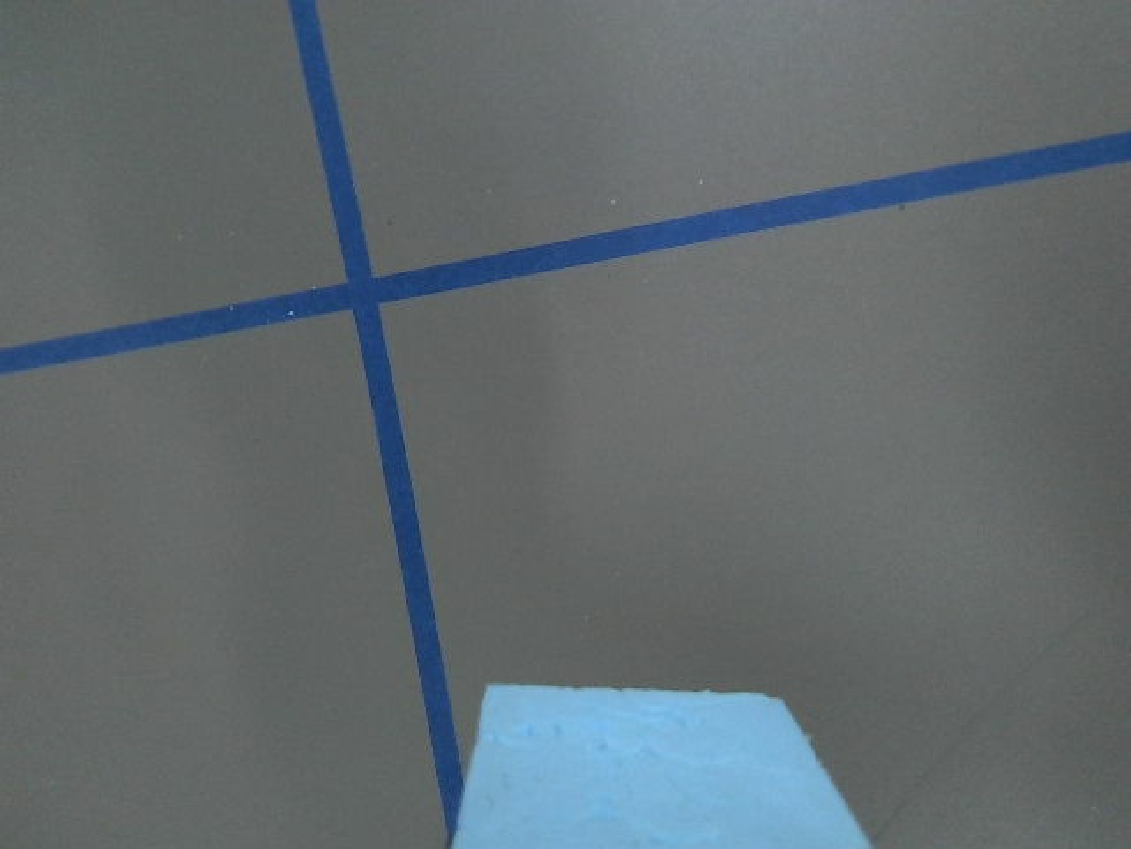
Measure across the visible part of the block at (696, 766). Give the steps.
Actual size ≈ 4.8 cm
Endpoints: (470, 766), (820, 766)
Apparent size = 820 − 470 = 350 px
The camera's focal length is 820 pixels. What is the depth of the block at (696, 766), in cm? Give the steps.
Depth = focal length × actual size ÷ apparent size = 820 × 4.8 ÷ 350 = 11.2 cm
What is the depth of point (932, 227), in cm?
29.0
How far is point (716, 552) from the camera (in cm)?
30.3
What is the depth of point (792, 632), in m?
0.303
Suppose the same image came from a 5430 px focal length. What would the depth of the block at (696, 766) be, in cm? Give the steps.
Depth = focal length × actual size ÷ apparent size = 5430 × 4.8 ÷ 350 = 74.5 cm
